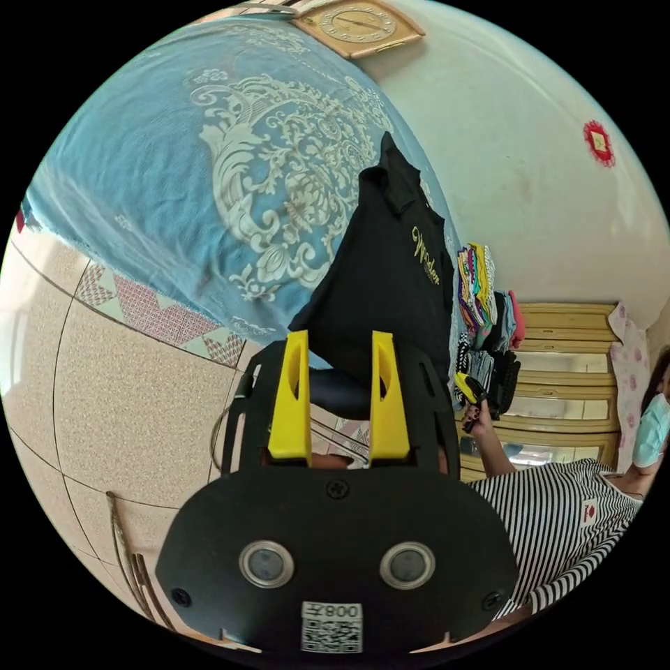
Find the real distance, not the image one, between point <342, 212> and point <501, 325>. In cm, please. 197.7 centimetres.
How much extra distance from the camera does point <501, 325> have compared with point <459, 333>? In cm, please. 22.3 centimetres.
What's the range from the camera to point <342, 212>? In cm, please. 33.0 centimetres.
